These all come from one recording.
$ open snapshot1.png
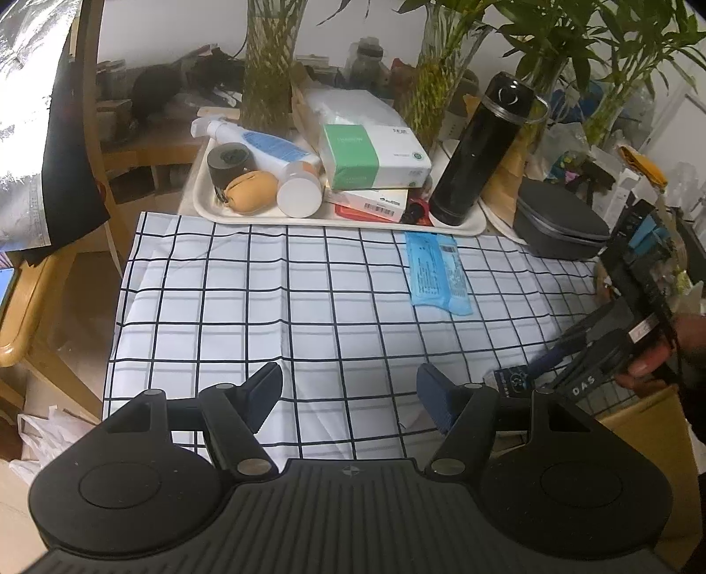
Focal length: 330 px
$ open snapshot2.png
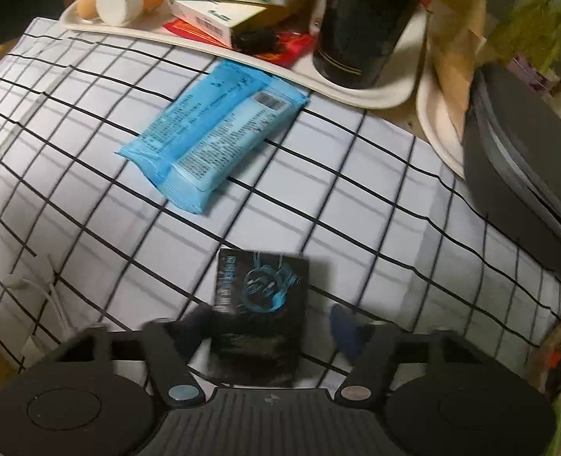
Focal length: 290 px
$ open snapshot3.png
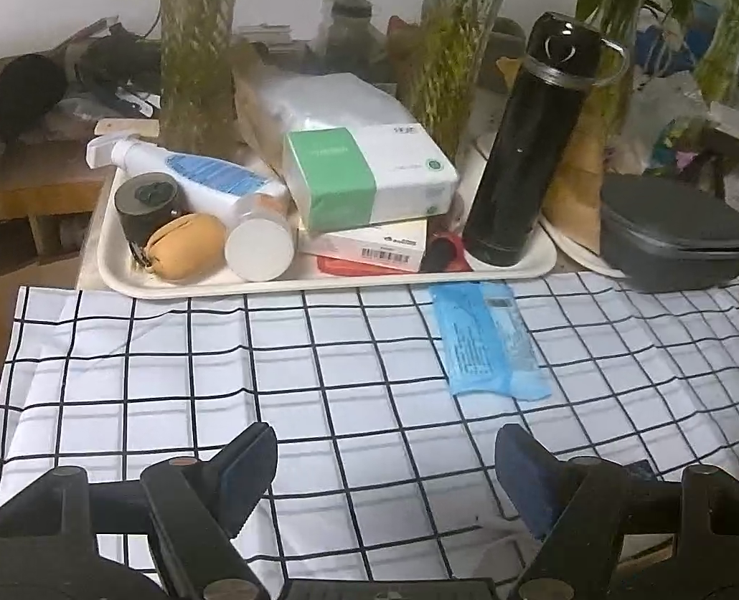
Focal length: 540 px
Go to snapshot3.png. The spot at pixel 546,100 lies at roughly 399mm from the camera.
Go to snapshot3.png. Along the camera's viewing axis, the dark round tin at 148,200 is 420mm out.
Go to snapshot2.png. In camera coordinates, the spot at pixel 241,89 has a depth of 208mm.
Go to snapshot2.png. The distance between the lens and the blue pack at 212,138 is 188mm.
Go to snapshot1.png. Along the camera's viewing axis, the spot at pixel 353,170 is 379mm out.
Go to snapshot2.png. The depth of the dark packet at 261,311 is 121mm.
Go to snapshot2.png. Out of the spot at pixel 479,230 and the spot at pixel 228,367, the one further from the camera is the spot at pixel 479,230.
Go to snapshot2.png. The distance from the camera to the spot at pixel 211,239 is 182mm.
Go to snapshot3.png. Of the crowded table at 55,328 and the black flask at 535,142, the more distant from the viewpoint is the black flask.
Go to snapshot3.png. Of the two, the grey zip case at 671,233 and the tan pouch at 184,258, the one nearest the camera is the tan pouch.
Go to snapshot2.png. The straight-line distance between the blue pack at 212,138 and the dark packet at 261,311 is 123mm.
